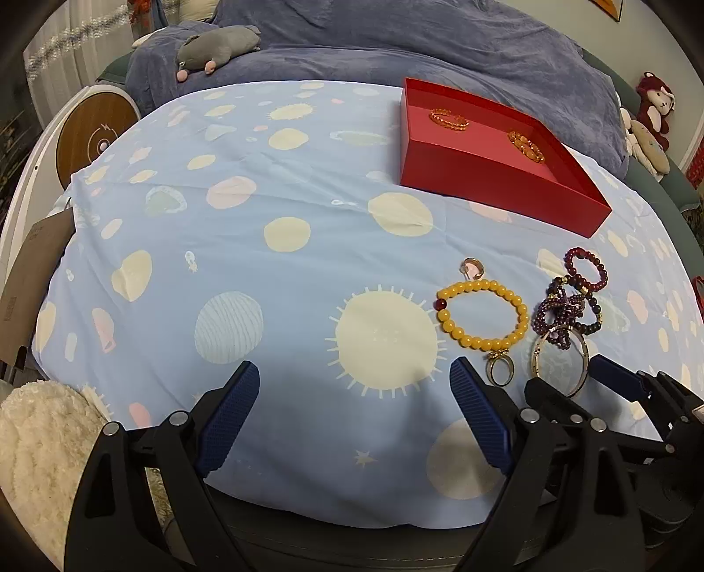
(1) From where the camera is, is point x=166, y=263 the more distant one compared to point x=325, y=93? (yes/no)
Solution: no
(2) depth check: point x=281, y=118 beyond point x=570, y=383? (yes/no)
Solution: yes
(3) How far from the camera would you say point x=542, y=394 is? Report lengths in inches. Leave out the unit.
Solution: 4.5
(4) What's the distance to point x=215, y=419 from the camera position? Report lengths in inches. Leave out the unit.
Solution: 2.8
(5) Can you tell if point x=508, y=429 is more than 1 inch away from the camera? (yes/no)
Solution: yes
